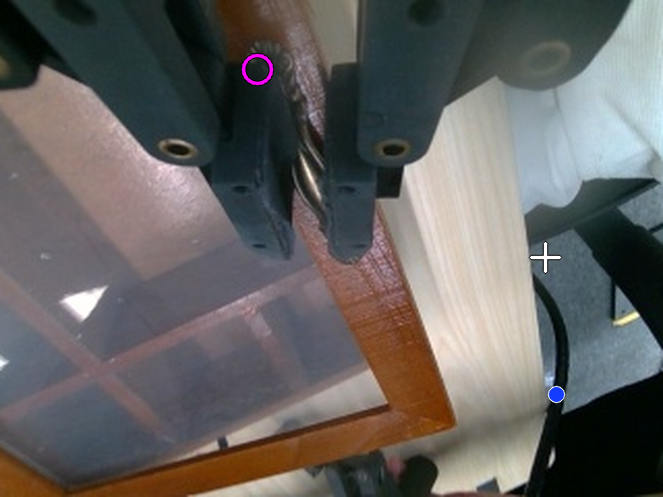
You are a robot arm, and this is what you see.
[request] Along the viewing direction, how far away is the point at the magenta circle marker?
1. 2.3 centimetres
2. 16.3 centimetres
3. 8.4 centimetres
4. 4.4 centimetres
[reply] 3
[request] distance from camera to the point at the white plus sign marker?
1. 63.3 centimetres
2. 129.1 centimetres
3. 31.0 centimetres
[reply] 2
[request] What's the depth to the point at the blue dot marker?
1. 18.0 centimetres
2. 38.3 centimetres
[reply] 2
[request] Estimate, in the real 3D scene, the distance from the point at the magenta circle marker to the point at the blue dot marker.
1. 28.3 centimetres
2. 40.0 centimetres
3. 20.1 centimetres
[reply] 2
